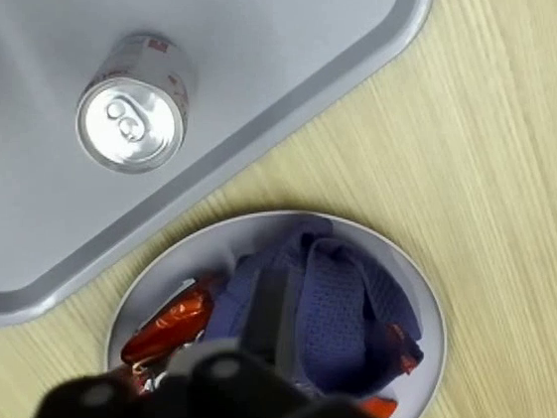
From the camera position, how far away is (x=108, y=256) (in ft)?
1.704

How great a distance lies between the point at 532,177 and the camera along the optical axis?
1.751 ft

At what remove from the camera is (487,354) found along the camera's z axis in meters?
0.600

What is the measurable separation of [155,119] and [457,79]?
224 mm

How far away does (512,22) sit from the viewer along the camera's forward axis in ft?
1.589

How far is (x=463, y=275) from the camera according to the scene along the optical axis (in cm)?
56.6

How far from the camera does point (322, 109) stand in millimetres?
486

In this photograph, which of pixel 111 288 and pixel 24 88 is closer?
pixel 24 88

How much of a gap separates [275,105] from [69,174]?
14.8cm

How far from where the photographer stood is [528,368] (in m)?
0.610

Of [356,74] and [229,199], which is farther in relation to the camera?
[229,199]

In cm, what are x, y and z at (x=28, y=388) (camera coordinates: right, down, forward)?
(-19.0, 13.8, 58.0)

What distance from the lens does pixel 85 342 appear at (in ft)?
1.859

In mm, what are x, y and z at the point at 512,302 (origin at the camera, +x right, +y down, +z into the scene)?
(193, 77, 580)

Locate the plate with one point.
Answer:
(432, 358)

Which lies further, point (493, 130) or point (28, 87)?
point (493, 130)

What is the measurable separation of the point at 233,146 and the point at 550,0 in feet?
0.781

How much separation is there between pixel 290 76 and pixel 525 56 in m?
0.166
